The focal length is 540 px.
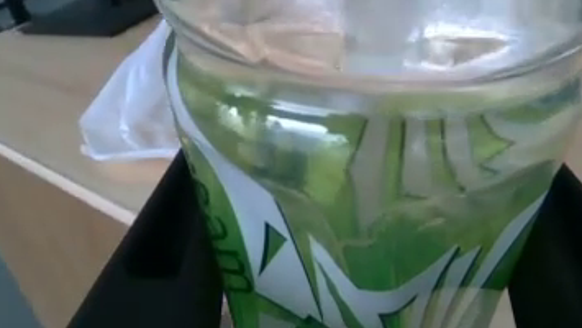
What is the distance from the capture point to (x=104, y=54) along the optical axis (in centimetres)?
83.7

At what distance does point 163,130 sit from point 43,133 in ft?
0.61

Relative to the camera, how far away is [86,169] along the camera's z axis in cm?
54.6

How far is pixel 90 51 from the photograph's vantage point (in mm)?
866

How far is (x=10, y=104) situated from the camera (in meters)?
0.73

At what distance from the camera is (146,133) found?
539mm

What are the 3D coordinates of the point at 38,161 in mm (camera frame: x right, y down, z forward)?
(-262, -3, 576)

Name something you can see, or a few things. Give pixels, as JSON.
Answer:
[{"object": "bottle", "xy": [381, 138]}]

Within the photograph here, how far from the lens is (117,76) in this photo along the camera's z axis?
1.932 feet

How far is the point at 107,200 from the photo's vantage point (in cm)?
49.1

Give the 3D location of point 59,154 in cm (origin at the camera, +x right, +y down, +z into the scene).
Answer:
(-24.5, -1.0, 58.5)

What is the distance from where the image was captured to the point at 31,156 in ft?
1.94
